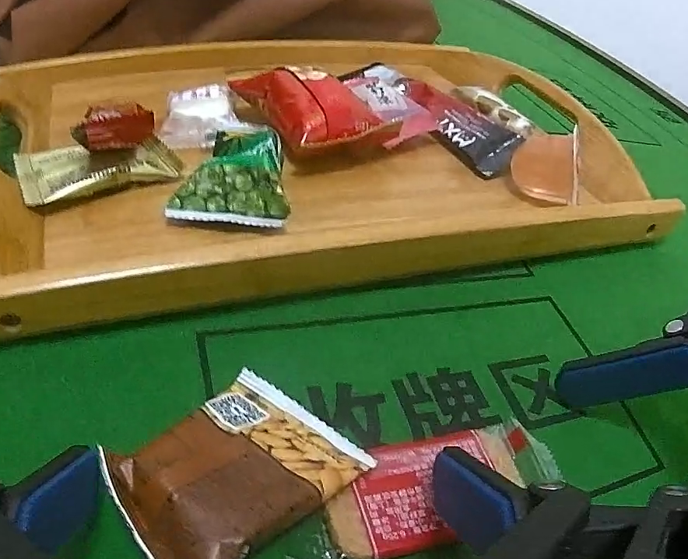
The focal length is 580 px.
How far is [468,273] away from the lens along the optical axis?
26.3 centimetres

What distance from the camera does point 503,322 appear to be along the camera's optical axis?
0.793 ft

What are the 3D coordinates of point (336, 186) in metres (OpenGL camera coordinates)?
(-0.003, 0.046, -0.286)

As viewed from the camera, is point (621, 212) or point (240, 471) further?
point (621, 212)

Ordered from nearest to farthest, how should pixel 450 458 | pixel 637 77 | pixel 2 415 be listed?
pixel 450 458 → pixel 2 415 → pixel 637 77

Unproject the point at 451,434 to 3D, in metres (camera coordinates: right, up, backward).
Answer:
(0.036, -0.051, -0.186)

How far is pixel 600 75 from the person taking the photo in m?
0.620

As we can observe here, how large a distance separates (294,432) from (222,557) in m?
0.050

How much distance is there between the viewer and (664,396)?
222 mm

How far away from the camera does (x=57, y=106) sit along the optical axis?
32.8 centimetres

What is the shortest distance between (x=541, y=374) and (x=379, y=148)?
162 millimetres

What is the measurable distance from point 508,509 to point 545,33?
2.628ft

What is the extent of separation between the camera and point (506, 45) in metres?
0.635

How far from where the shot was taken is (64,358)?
0.189 metres

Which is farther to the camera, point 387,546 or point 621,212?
point 621,212

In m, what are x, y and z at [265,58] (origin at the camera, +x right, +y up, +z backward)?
(-0.055, 0.166, -0.409)

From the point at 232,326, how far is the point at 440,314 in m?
0.086

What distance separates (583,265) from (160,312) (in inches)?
8.29

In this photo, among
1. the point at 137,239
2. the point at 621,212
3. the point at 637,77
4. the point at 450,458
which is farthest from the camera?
the point at 637,77

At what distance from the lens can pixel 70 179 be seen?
24.1cm

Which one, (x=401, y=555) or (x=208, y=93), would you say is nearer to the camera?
(x=401, y=555)

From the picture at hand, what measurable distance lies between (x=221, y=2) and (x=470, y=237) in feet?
0.914

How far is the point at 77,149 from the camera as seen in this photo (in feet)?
0.841
